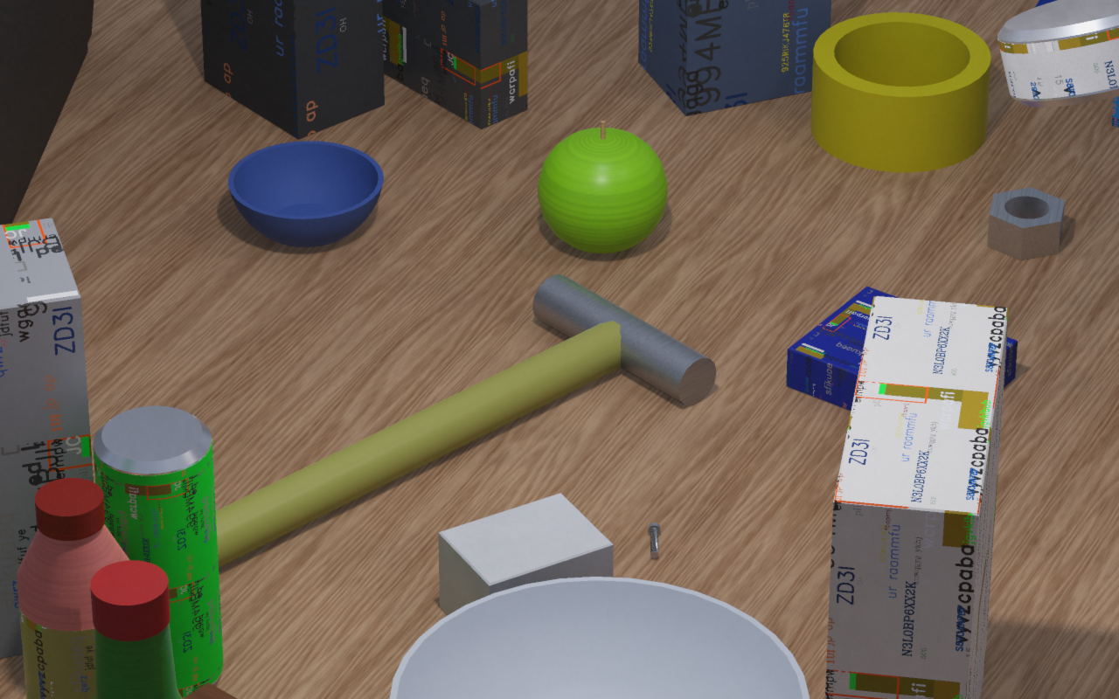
Q: What is the depth value of the bowl at pixel 306,191?
A: About 7.7 feet
Q: What is the depth value of the point at 309,696?
A: About 6.5 feet
Q: What is the depth value of the box at pixel 917,504?
A: About 5.8 feet
Q: What is the depth value of the bolt at pixel 654,538?
A: About 6.8 feet
Q: What is the depth value of the bottle at pixel 63,589?
A: About 6.2 feet
